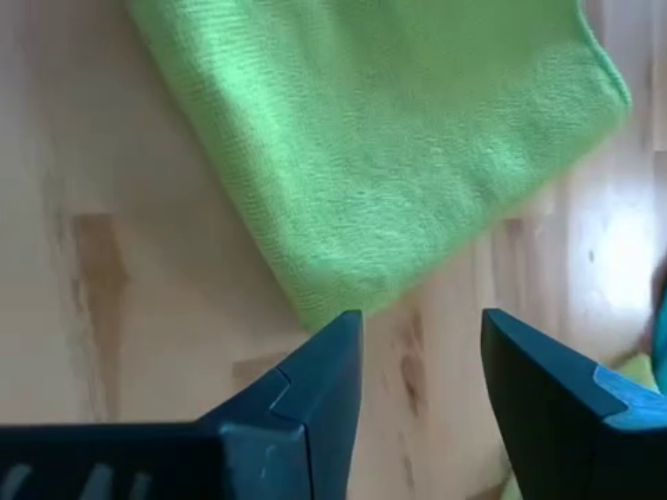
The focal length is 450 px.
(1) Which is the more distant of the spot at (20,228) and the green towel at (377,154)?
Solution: The green towel at (377,154).
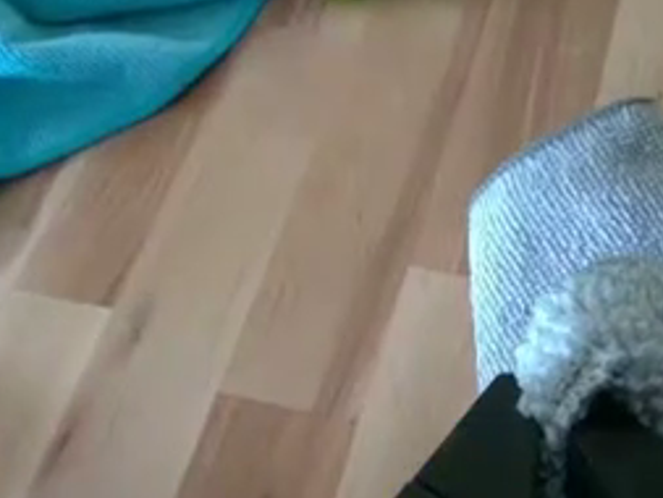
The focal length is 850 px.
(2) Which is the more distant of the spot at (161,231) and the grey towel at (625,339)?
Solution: The spot at (161,231).
